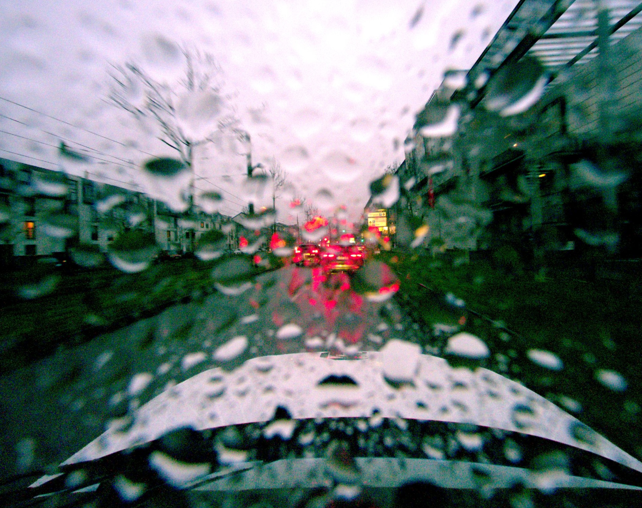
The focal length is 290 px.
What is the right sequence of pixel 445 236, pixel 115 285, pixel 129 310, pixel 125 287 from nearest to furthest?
1. pixel 129 310
2. pixel 125 287
3. pixel 115 285
4. pixel 445 236

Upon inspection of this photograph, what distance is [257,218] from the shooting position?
57.8 feet

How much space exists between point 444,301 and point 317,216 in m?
44.6

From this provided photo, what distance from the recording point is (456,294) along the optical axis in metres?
7.09

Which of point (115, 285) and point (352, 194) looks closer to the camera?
point (115, 285)

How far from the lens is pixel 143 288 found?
1000cm

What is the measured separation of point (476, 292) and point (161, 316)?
7674mm

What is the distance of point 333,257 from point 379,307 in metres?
20.5

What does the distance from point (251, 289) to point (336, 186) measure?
2219 cm

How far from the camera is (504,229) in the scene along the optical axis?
98.7ft

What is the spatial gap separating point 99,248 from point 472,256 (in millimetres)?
51944

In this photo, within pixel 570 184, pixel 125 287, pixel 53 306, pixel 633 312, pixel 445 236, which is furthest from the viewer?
pixel 445 236

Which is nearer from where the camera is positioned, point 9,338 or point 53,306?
point 9,338

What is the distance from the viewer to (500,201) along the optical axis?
22.4 metres

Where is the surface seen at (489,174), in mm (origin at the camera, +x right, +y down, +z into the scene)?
(18487, -8569, 29856)

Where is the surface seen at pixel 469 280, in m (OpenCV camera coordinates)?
(5.07, 0.87, 9.46)

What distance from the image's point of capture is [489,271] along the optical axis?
11200 mm

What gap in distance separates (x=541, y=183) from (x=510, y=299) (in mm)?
18783

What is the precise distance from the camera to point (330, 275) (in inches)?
469

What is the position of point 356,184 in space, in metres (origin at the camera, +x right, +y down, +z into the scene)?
(3.92, -7.42, 30.55)

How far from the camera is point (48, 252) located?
38837 millimetres

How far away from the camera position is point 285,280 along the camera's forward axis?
12.4m

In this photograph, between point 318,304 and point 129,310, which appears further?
point 318,304
